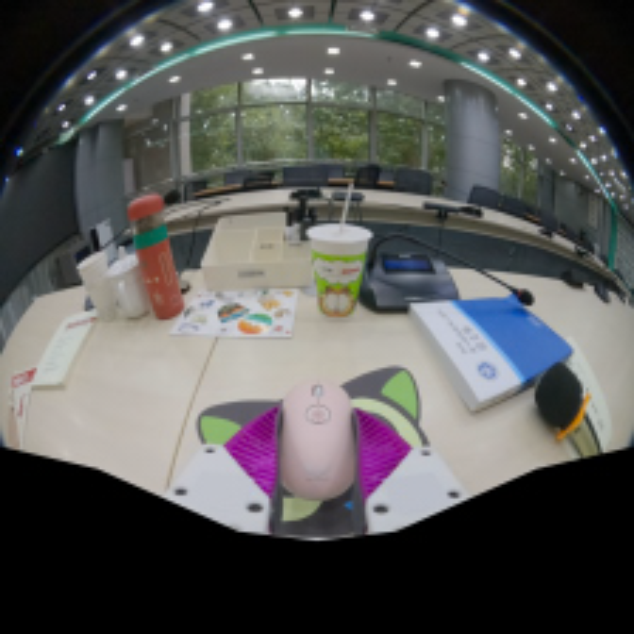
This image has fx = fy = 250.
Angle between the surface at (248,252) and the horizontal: 30°
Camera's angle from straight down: 55°
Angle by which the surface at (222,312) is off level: 1°
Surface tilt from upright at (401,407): 90°
